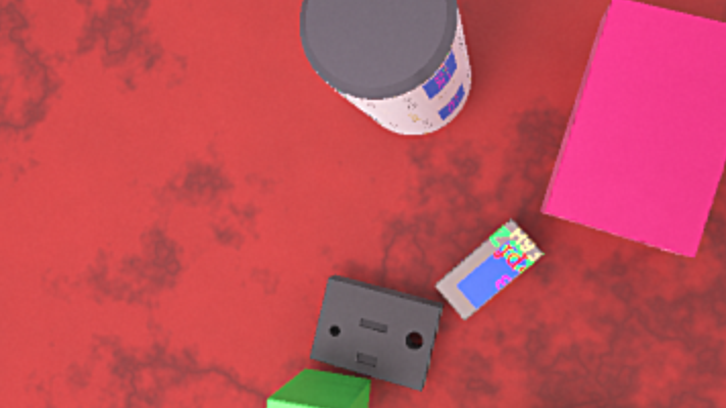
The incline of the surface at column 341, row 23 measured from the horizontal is 0°.
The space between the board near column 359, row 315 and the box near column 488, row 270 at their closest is 6 mm.
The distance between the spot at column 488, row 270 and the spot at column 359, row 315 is 78 mm.
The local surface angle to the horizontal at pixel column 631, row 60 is 0°.
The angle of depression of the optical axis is 77°.
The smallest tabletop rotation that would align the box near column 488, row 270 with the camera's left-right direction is 41°.
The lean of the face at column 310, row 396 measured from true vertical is 1°.
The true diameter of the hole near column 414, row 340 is 10 mm.
